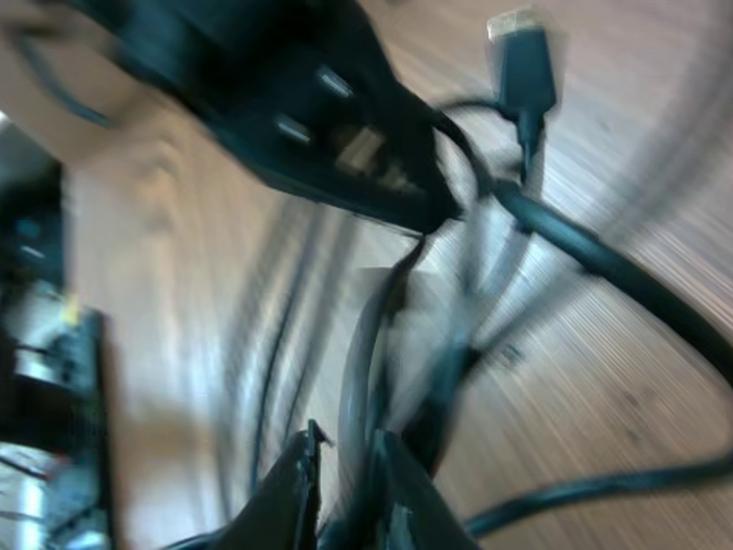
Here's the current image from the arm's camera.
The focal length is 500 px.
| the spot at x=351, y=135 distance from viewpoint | 0.178 m. |
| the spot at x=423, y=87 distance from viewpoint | 0.520 m. |
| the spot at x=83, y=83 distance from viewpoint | 0.773 m. |
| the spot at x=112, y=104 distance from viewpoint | 0.811 m. |
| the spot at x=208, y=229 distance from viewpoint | 0.578 m. |
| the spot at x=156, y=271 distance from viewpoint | 0.590 m. |
